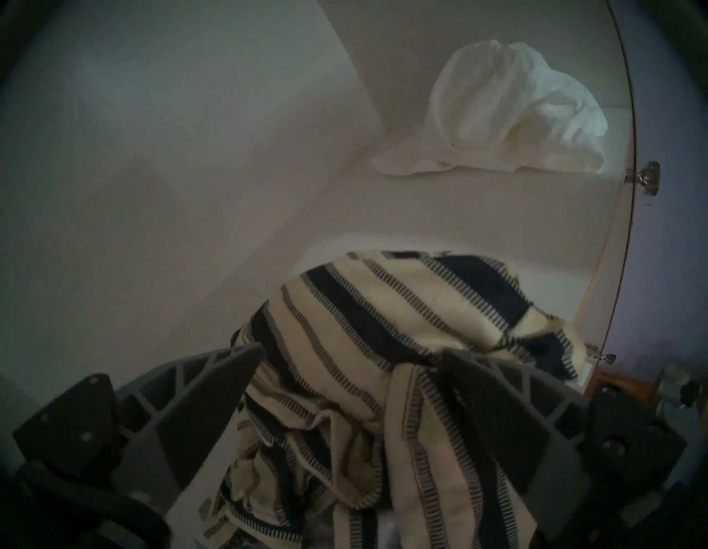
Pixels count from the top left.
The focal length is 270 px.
Q1. Would you say the spot at pixel (355, 310) is behind the spot at pixel (172, 184), depth-wise, from the camera's view? Answer yes or no.
A1. No.

Q2. For this image, is the spot at pixel (466, 87) less than 16 centimetres away from the camera? Answer yes or no.
A2. No.

Q3. How far from the camera would you say the spot at pixel (270, 107) is? (in centimeters)
A3. 48.6 centimetres.

Q4. Tell me how far into the scene the spot at pixel (255, 301) sits, measured from the camera. (in centimeters)
A4. 39.7 centimetres.

Q5. How far does the spot at pixel (255, 301) sit from the spot at pixel (466, 87)? (in centimeters)
A5. 40.8 centimetres.

Q6. Report the depth value at the spot at pixel (282, 142). (in centimeters)
A6. 52.0 centimetres.

Q7. Please give distance of the spot at pixel (270, 107) from the spot at pixel (355, 310). (in centimeters)
A7. 51.2 centimetres.

